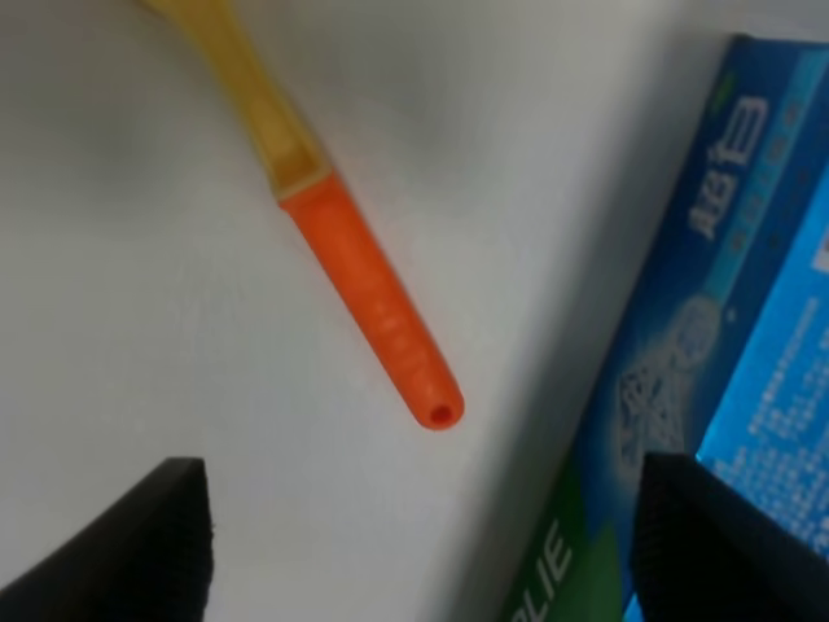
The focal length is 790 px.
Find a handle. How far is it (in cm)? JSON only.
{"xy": [377, 312], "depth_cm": 19.3}
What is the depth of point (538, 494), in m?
0.226
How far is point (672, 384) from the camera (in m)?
0.177
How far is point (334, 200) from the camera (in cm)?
18.1
